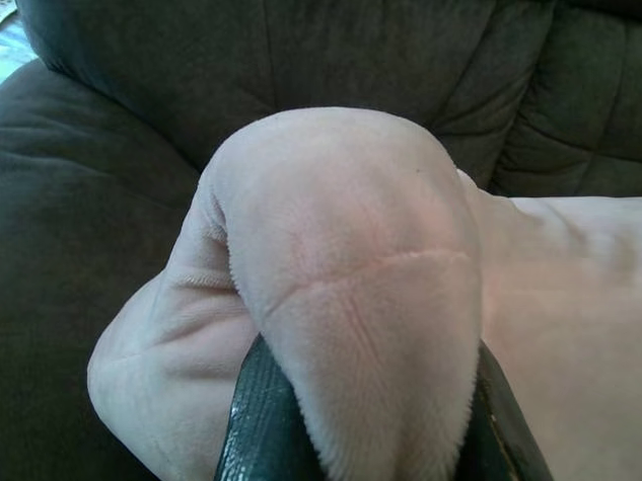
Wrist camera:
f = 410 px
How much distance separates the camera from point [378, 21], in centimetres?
50.5
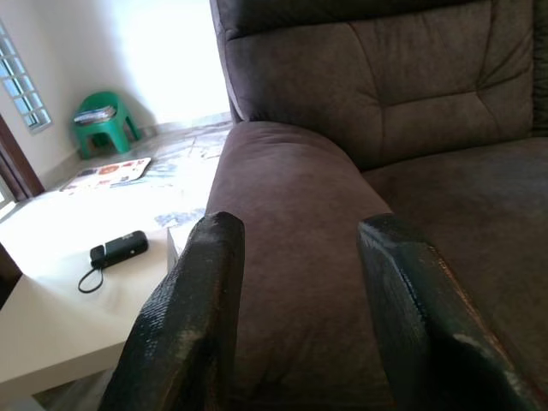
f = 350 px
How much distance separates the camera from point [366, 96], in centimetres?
72.1
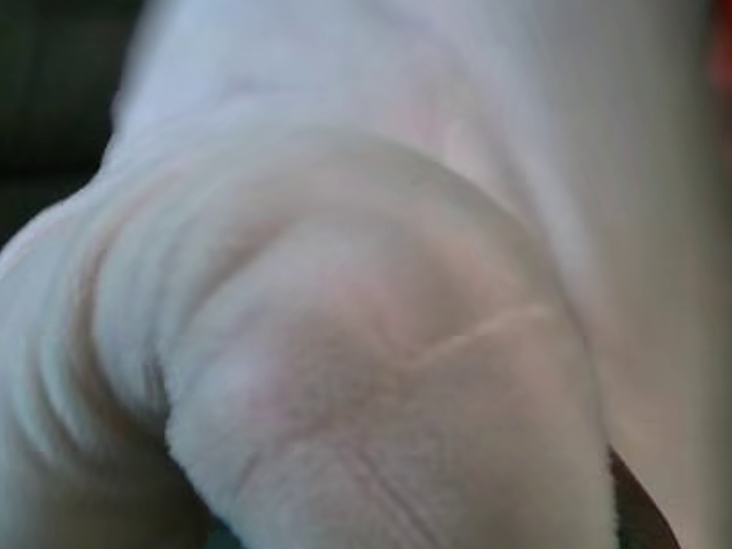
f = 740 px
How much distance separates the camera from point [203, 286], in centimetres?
6.4
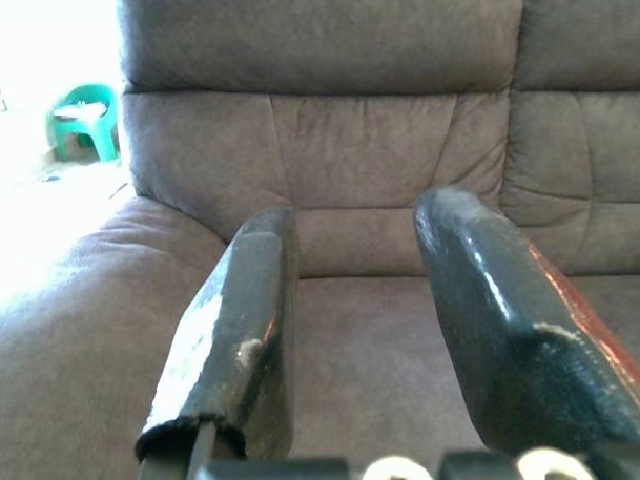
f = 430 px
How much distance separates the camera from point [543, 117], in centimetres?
71.1
